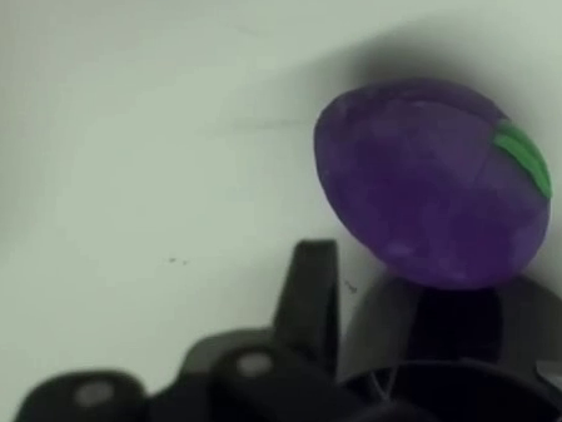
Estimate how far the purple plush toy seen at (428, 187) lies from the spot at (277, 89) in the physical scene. 8.7 cm.
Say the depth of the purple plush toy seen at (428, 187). 30.3 cm.
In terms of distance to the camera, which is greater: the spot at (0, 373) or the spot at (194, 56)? The spot at (0, 373).
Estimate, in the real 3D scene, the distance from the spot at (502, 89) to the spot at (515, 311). 8.4 cm.
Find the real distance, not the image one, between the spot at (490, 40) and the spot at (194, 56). 11.5 cm.
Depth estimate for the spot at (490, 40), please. 33.4 cm.
